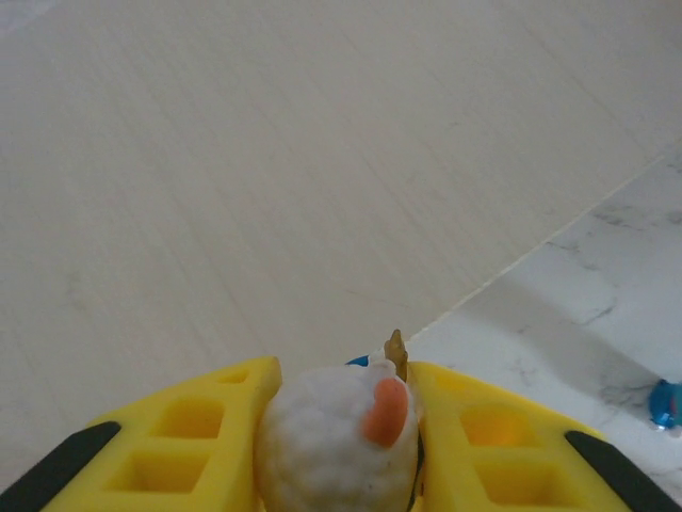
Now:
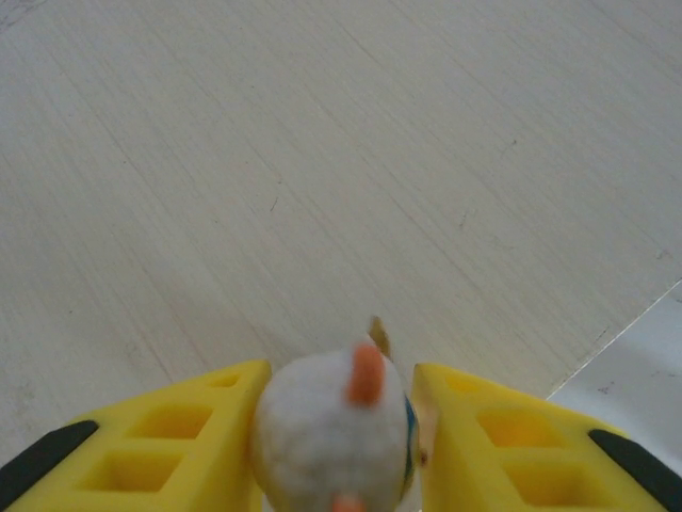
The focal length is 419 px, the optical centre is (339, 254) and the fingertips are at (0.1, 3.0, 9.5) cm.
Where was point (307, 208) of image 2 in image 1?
[299, 159]
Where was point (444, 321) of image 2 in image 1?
[391, 247]
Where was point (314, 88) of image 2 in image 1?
[311, 69]
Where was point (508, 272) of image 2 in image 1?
[440, 215]
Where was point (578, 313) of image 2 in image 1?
[486, 247]
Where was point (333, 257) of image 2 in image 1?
[315, 196]
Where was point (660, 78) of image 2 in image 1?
[564, 86]
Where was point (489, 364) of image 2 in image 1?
[420, 278]
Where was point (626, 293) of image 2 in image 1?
[522, 236]
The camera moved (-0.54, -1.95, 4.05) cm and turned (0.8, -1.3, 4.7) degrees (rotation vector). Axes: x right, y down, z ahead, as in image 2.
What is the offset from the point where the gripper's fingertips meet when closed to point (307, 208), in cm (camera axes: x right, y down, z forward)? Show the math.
Match in image 1: (299, 159)
Lens distortion: small
With the camera's turn undone = (299, 159) rotated by (-0.8, 1.3, -4.7) degrees = (301, 169)
Disparity in y = 169 − 208 = -39 px
Pixels from centre = 169 − 254 = -85 px
Depth = (focal length × move down − pixels from centre × move ahead) / disparity = (419 × (-1.95) − (-85) × 4.05) / (-39) = (-817.05 − (-344.25)) / (-39) = -472.8 / (-39) = 12.1 cm
Right of the camera = (x − centre x) × depth / focal length = (307 − 339) × 12.1 / 419 = -0.9 cm
Down from the camera = (y − centre y) × depth / focal length = (208 − 254) × 12.1 / 419 = -1.3 cm
Offset = (right, down, depth) − fingertips = (-0.9, -1.3, 12.1) − (0.1, 3.0, 9.5) = (-1.0, -4.3, 2.6) cm
If I closed now, would that point be between the fingertips? no
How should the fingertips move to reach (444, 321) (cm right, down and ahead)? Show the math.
Match in image 1: (391, 247)
Lens distortion: small
With the camera's turn undone = (391, 247) rotated by (-0.8, 1.3, -4.7) degrees = (400, 248)
Disparity in y = 248 − 321 = -73 px
Pixels from centre = 248 − 254 = -6 px
Depth = (focal length × move down − pixels from centre × move ahead) / disparity = (419 × (-1.95) − (-6) × 4.05) / (-73) = (-817.05 − (-24.3)) / (-73) = -792.75 / (-73) = 10.9 cm
Right of the camera = (x − centre x) × depth / focal length = (444 − 339) × 10.9 / 419 = 2.7 cm
Down from the camera = (y − centre y) × depth / focal length = (321 − 254) × 10.9 / 419 = 1.7 cm
Offset = (right, down, depth) − fingertips = (2.7, 1.7, 10.9) − (0.1, 3.0, 9.5) = (2.6, -1.3, 1.4) cm
If I closed now, would that point be between the fingertips? no
